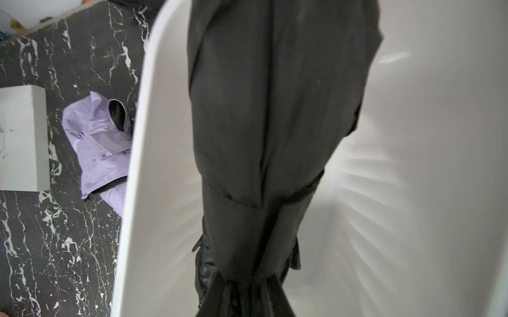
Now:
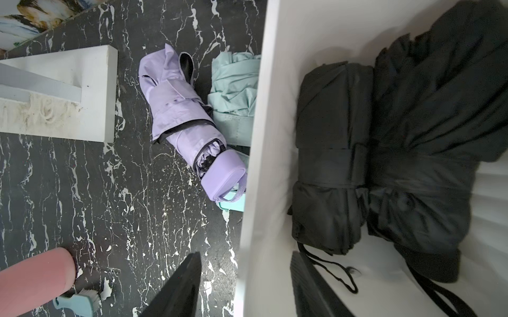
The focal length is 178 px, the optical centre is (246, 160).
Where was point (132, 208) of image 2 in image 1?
[78, 259]
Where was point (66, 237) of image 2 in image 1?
[3, 299]
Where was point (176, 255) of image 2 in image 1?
hidden
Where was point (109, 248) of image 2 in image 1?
[56, 305]
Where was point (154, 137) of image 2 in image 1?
[82, 196]
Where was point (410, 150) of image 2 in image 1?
moved
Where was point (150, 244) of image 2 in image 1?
[102, 294]
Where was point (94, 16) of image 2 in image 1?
[13, 50]
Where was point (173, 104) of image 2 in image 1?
[100, 160]
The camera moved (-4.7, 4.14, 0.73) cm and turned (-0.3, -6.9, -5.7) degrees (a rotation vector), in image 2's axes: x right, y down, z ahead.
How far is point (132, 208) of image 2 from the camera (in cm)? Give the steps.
In image 1: (78, 259)
Lens distortion: small, but non-square pixels can throw off triangulation
Estimated depth ≈ 30.3 cm
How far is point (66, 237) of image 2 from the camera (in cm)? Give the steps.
In image 1: (3, 299)
Lens distortion: small, but non-square pixels can throw off triangulation
Estimated depth ≈ 35.9 cm
